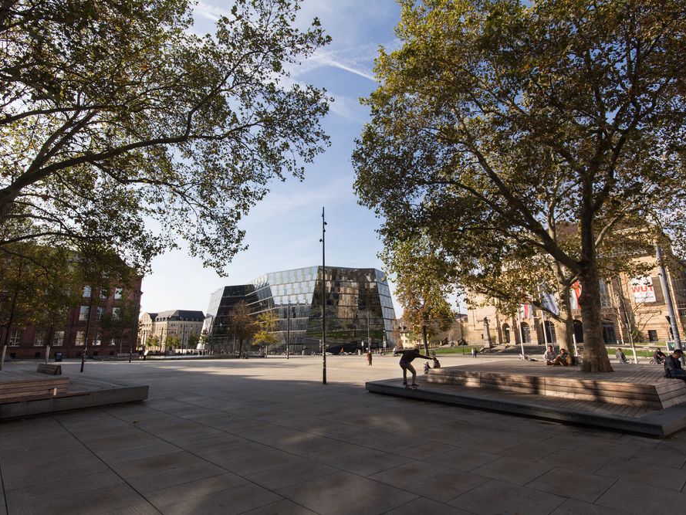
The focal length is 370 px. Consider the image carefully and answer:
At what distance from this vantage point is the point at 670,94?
459 inches

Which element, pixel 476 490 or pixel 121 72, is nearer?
pixel 476 490

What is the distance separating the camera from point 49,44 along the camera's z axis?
8.10 metres

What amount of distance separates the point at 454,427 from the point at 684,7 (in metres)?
12.7

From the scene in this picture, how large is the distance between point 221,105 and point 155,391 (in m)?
12.3

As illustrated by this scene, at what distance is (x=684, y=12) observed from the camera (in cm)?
1026

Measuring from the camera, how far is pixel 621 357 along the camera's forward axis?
2518cm

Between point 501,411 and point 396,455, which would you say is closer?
point 396,455

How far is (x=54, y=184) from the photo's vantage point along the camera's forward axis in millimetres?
16905

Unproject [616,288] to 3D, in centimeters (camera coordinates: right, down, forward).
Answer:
(3465, 392, 4741)

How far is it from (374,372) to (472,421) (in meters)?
15.7

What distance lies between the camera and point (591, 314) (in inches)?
527

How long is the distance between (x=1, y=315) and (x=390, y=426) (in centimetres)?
4949

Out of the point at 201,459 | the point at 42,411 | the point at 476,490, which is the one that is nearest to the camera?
the point at 476,490

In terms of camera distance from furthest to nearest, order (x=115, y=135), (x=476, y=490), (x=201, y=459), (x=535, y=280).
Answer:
(x=535, y=280), (x=115, y=135), (x=201, y=459), (x=476, y=490)

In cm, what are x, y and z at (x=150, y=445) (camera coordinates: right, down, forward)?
(-385, 375, 725)

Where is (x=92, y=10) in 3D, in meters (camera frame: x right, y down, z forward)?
(-5.68, -5.59, 8.19)

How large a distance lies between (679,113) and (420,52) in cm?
832

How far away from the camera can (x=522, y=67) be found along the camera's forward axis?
39.4 feet

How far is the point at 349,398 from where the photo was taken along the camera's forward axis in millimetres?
13454

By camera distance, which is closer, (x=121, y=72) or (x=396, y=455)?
(x=396, y=455)

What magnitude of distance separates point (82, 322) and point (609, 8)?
76462 millimetres

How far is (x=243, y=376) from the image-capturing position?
22477 millimetres
